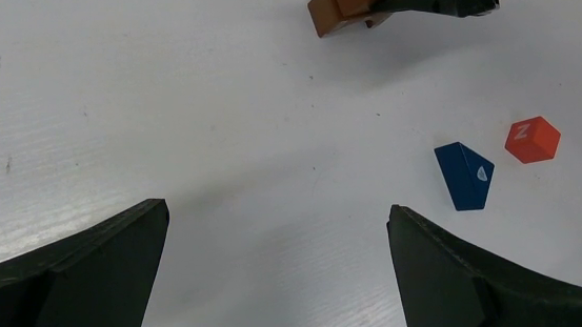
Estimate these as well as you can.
If the photo were mistakenly rotated 180 degrees and then flipped top-to-bottom, which side of centre would the red cube @ (533,139) be on, right or left? left
Scanning the image from left to right, would you reach the blue wedge after or before the gripper? after
Moving the blue wedge which way, left or right, would make it more off-centre in the picture? right
